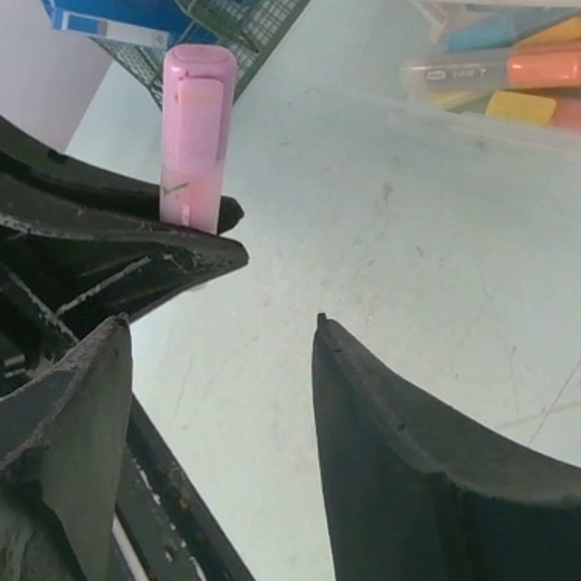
Suppose a half-photo thumbnail must exclude the orange cap @ column 549, row 65. Which half, left or right, should it show? Answer in JSON. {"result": "left"}
Panning which way, left or right, would bring the orange cap @ column 549, row 65 through the centre of the view before it exits? Answer in JSON. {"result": "right"}
